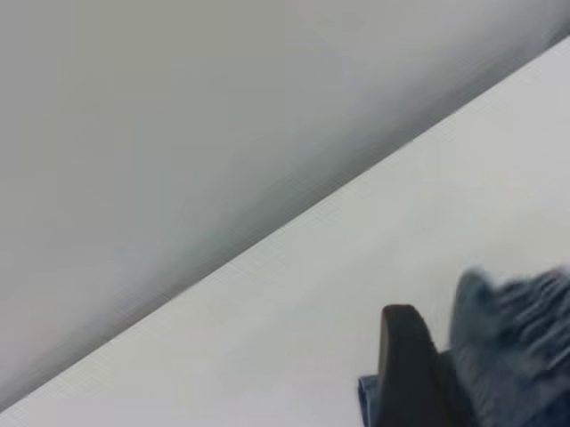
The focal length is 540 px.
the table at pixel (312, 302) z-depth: 52.7 cm
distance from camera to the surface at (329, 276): 54.0 cm
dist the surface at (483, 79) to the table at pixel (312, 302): 38.4 cm
